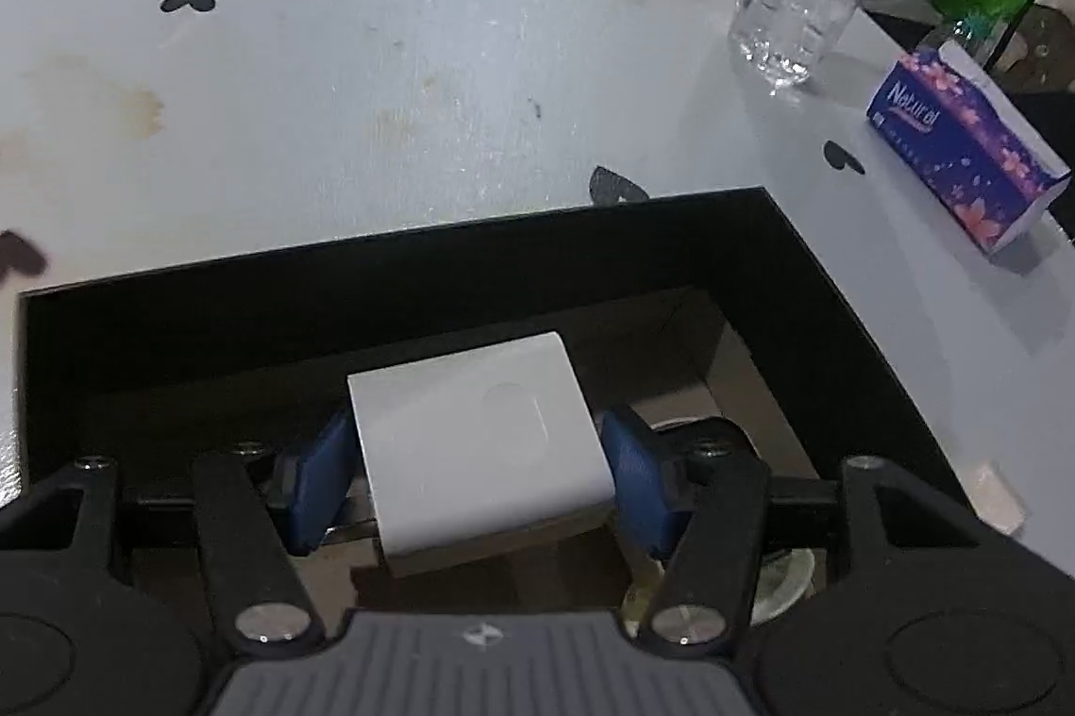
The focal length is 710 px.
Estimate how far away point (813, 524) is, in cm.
8.7
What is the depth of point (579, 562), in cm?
17.8
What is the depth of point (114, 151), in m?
0.24
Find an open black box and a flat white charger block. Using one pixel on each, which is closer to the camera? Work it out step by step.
Open black box: at (332, 311), depth ≈ 16.3 cm
Flat white charger block: at (483, 439), depth ≈ 12.5 cm
Compare the depths: 12.5 < 16.3
Closer to the camera: flat white charger block
